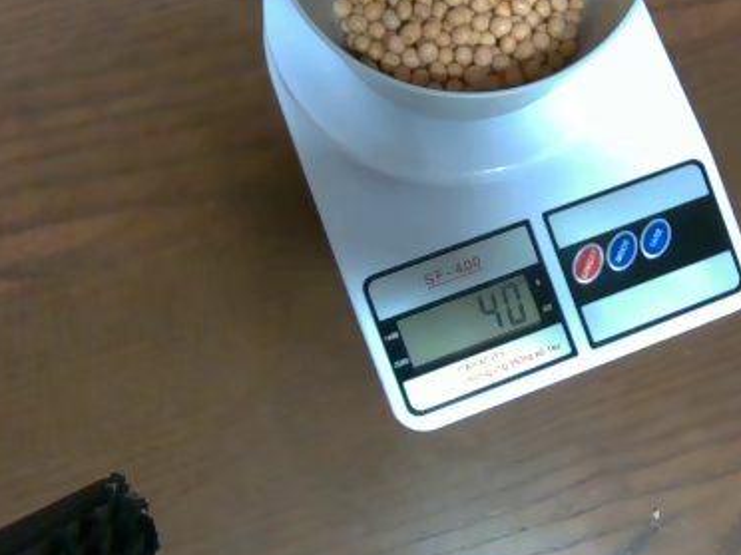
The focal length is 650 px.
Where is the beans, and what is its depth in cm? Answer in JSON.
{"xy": [459, 12], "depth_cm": 22.4}
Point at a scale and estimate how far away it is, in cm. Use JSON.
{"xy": [658, 267], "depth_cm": 25.7}
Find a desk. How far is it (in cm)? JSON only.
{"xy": [58, 239], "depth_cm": 25.7}
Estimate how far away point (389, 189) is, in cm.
24.7
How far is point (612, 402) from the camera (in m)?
0.266
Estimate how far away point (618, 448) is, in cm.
26.3
